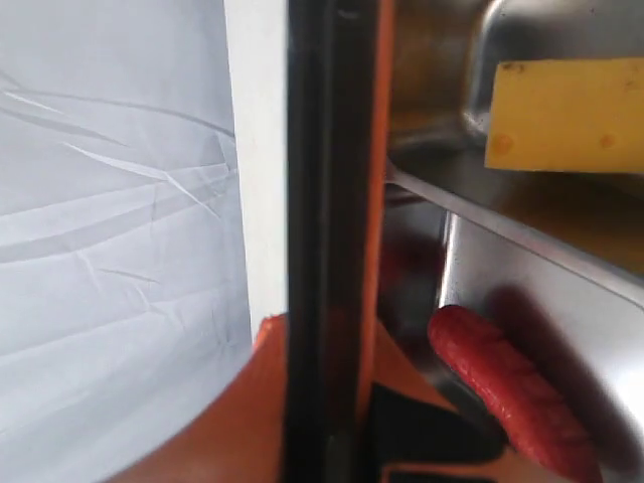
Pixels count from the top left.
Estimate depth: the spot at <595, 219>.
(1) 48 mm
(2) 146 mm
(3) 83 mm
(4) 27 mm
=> 2
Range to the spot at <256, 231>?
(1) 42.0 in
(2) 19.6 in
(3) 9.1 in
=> 2
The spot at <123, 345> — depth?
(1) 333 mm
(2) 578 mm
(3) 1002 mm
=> 2
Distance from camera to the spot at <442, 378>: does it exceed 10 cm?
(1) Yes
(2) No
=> 1
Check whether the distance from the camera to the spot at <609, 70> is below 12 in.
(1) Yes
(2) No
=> 1
